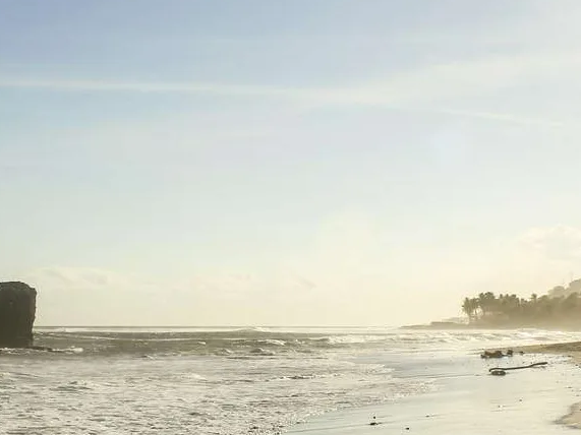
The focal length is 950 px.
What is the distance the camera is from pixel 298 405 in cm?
3528

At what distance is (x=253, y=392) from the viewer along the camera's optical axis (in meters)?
40.3

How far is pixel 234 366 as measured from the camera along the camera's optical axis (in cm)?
6250

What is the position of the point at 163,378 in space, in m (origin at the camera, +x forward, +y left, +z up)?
(48.26, 6.59, -8.37)

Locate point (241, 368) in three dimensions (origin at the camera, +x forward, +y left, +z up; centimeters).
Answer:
(6003, 314, -969)

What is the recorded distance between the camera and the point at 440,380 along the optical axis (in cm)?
4913

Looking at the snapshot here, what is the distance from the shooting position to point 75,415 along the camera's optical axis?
29445mm

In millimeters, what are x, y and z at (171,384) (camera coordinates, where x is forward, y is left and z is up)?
(43885, 5610, -7895)

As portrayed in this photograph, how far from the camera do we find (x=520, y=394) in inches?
1440

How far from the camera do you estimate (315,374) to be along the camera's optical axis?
5458cm

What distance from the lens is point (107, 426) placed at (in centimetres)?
2687

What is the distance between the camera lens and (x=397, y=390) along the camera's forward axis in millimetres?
42241
